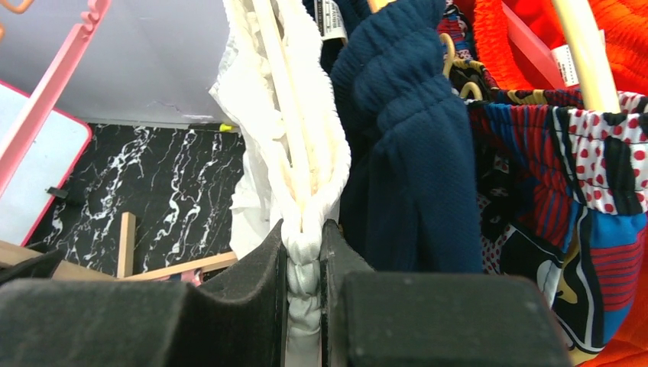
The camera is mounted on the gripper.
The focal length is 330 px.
### Looking at this photo, is the point at (632, 246) or the point at (127, 247) farther from where the picture was taken? Reply in plain English.
Probably the point at (127, 247).

### Does the point at (594, 119) appear closer to the camera than the point at (454, 19) in this picture?
Yes.

### Less than 6 cm between the lens and the point at (277, 326)?
No.

### Which sits further from the lens, the point at (121, 251) or the point at (579, 295)? Reply in plain English.
The point at (121, 251) is further away.

### How far does the point at (277, 326) sit from the point at (632, 246)? Reply in plain English.
They're about 14.5 cm apart.

